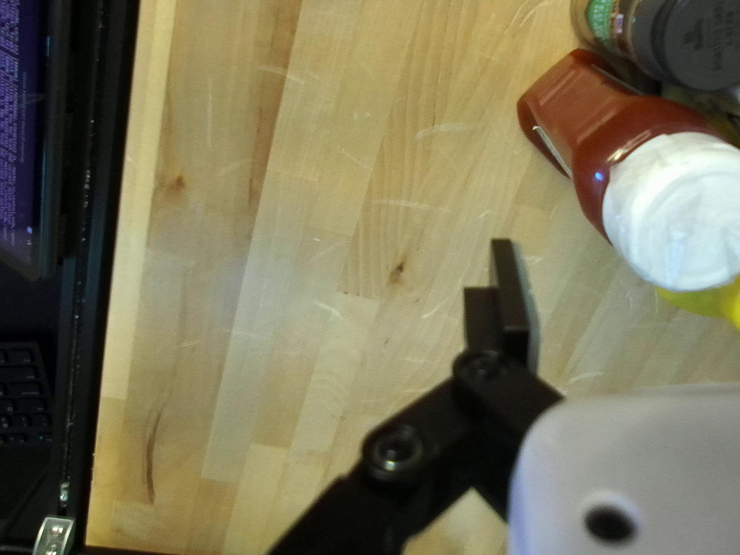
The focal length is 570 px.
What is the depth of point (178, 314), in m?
0.359
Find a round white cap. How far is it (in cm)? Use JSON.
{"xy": [684, 203], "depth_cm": 18.6}
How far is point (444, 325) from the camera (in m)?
0.381
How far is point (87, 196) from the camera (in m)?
0.319
